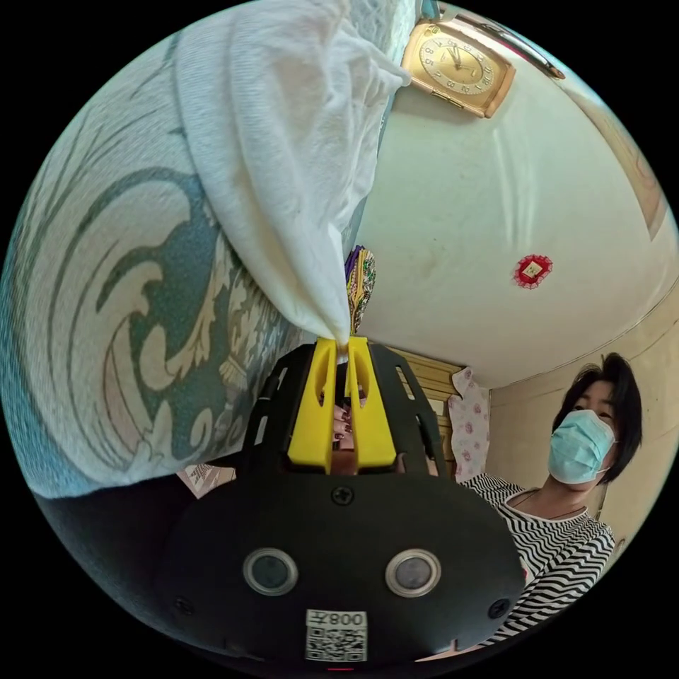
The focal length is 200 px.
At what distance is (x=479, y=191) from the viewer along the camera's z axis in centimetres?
53.7

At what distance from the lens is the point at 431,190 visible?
615 mm

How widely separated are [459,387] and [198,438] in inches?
87.04

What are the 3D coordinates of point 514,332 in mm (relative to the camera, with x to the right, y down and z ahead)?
(1378, -98, 1227)

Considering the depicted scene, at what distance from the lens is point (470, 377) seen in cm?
189.8

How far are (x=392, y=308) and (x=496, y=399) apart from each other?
7.762ft

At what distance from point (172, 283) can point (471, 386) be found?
2.410 m

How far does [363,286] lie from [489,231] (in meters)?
0.672

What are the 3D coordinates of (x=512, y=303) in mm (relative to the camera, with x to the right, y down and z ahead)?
(1118, -271, 999)

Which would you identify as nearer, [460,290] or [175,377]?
[175,377]

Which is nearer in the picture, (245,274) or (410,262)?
(245,274)

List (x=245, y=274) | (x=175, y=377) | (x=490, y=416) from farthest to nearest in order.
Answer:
(x=490, y=416) > (x=245, y=274) > (x=175, y=377)

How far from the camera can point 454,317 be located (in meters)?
1.323

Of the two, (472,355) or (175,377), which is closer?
(175,377)

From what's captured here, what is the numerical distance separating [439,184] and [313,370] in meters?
0.906

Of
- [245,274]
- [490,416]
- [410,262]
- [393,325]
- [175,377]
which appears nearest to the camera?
[175,377]

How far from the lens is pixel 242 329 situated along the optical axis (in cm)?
9.0

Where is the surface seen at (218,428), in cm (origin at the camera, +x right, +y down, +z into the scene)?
(-5.8, 3.9, 7.7)

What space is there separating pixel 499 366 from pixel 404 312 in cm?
140.5

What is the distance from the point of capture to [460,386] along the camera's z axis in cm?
182.8

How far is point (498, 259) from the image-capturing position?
0.788m

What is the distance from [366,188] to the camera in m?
0.303

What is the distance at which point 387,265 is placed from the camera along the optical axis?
3.483 feet
